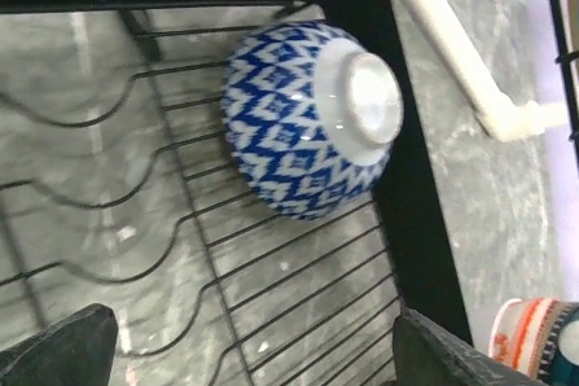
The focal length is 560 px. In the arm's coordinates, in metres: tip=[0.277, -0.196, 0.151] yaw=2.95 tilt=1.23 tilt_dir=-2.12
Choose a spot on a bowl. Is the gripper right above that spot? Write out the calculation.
Bowl: at (311, 95)
Going straight down, the gripper lands at: (42, 331)
Error right in the picture ≈ 0.093 m
Error up in the picture ≈ 0.119 m
Picture right, in the arm's axes = (cos(yaw), sin(yaw)) = (cos(2.95), sin(2.95)) = (-0.982, 0.190)
Picture up, in the arm's axes = (-sin(yaw), cos(yaw)) = (-0.190, -0.982)
Move = error right * picture right + error up * picture up = 0.093 * (-0.982, 0.190) + 0.119 * (-0.190, -0.982) = (-0.114, -0.099) m
Goal = tip + move = (0.277, -0.196) + (-0.114, -0.099) = (0.163, -0.295) m
Distance to move = sqrt((-0.114)^2 + (-0.099)^2) = 0.151 m
Lined up (within 0.02 m)? 0.151 >= 0.02, so no
